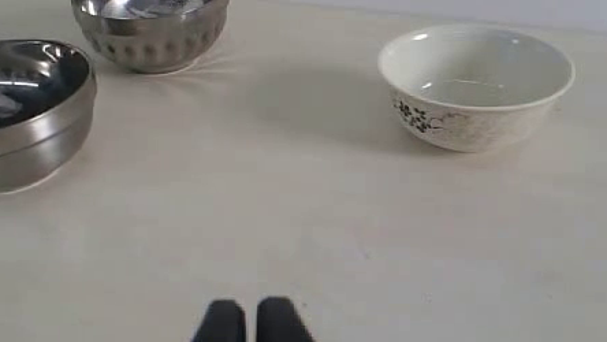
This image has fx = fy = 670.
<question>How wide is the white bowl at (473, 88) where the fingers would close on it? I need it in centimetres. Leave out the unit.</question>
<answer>10.7</answer>
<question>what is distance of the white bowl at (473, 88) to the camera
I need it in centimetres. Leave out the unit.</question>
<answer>51.4</answer>
